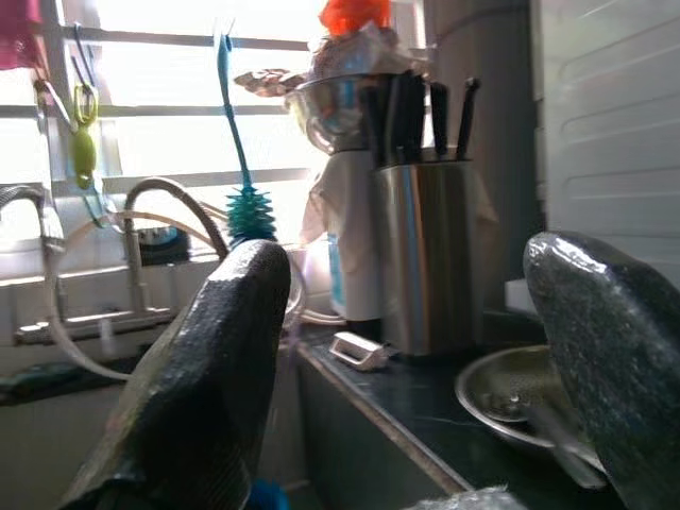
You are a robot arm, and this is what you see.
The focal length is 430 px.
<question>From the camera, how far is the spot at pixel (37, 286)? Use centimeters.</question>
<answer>It's roughly 53.8cm from the lens.</answer>
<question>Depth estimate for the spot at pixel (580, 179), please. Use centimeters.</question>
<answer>The depth is 59.8cm.</answer>
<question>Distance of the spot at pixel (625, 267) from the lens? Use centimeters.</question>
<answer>That's 7.1cm.</answer>
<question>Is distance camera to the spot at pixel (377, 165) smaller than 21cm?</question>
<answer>No.</answer>
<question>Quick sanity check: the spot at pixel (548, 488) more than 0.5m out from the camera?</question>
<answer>No.</answer>
